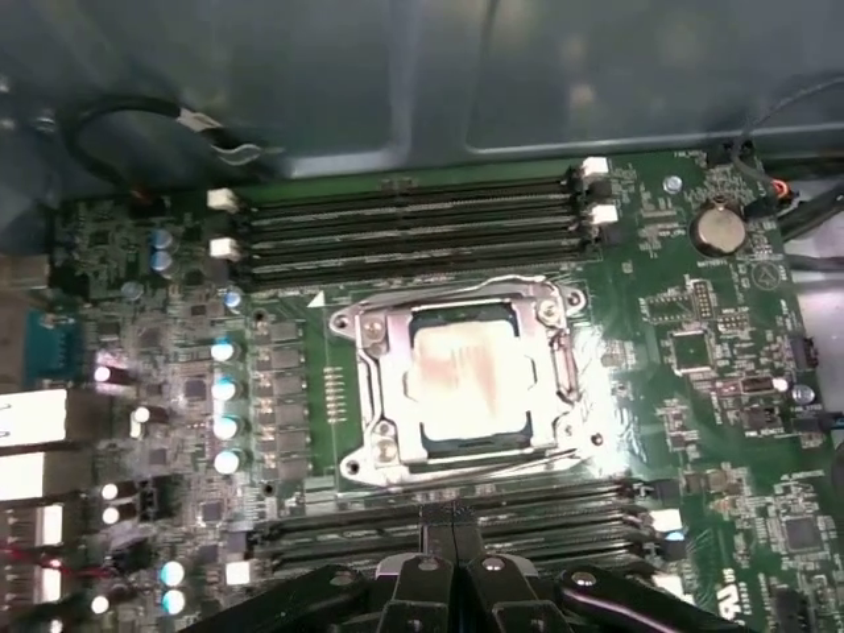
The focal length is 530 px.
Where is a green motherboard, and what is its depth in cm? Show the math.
Location: (594, 348)
Edges: (134, 435), (817, 386)
Size in the image = √((817 − 134)² + (435 − 386)²) = 685 px
True size ≈ 26.9 cm
Depth = focal length × true size / size in the image = 530 × 26.9 / 685 = 20.8 cm
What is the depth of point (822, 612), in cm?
19.4
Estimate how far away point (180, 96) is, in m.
0.166
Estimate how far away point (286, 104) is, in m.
0.176
